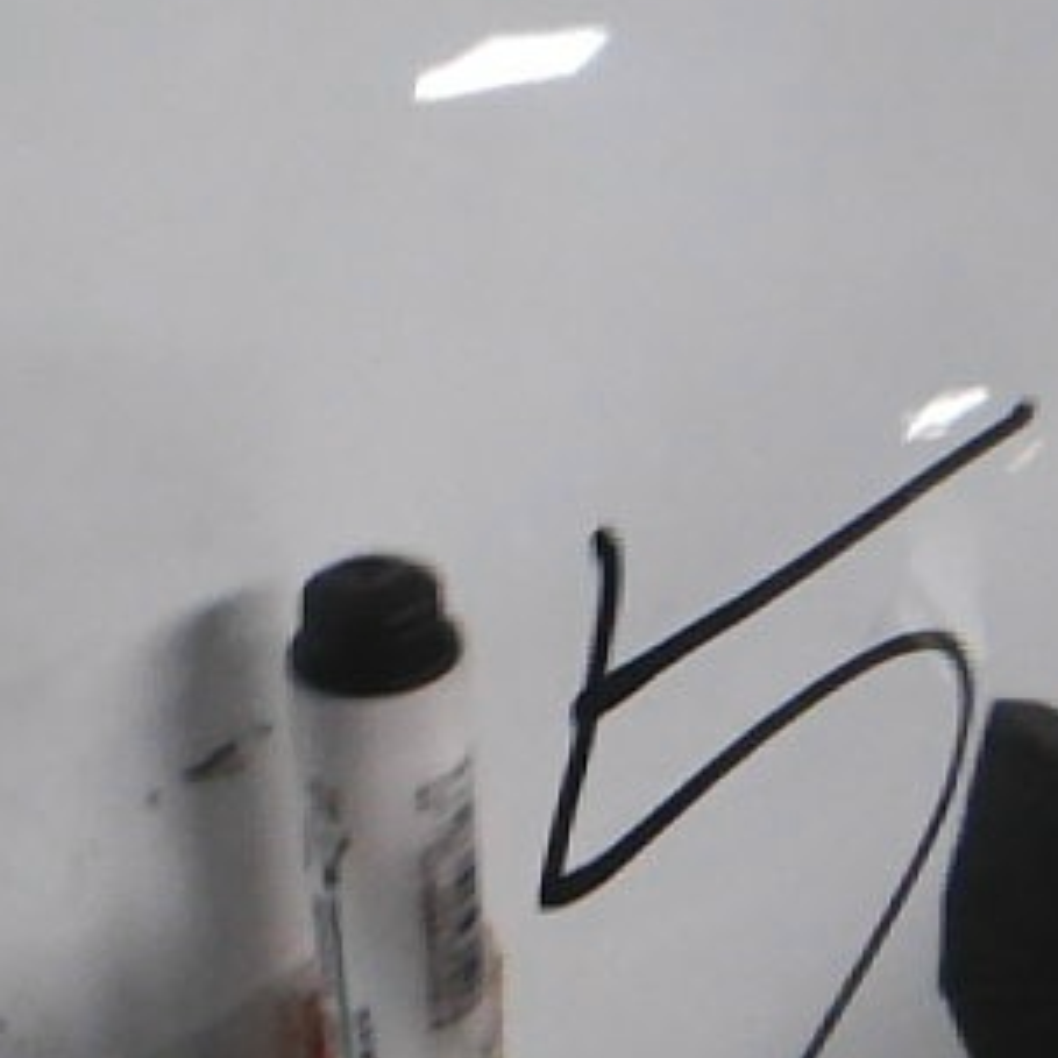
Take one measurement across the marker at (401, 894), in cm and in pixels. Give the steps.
Real size ≈ 1.6 cm
Edges: (312, 904), (479, 887)
Apparent size = √((479 − 312)² + (904 − 887)²) = 168 px
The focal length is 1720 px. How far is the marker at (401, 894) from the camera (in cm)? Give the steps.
Distance from the camera = focal length × real size / apparent size = 1720 × 1.6 / 168 = 16.4 cm
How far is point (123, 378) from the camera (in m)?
0.158
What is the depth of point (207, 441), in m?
0.165
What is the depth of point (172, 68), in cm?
15.3
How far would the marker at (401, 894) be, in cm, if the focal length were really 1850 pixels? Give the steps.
Distance from the camera = focal length × real size / apparent size = 1850 × 1.6 / 168 = 17.6 cm
